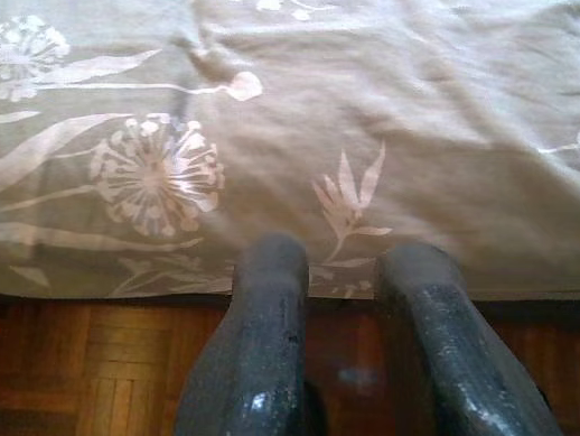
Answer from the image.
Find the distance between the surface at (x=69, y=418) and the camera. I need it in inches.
26.0 in.
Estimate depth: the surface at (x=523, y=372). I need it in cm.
5.9 cm.
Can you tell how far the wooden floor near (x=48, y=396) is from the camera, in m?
0.667 m.
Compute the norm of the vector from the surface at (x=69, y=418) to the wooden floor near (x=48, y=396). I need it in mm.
46 mm.
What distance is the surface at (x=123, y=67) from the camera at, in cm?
29.7 cm.
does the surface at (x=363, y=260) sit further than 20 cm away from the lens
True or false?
True.
